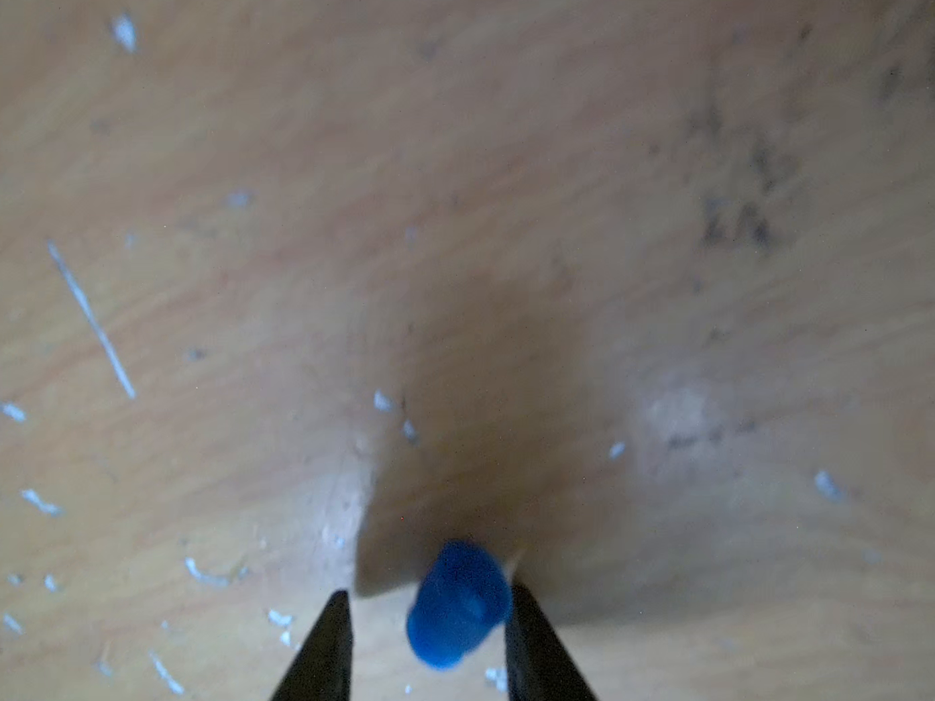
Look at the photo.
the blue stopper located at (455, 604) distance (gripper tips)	0.023 m
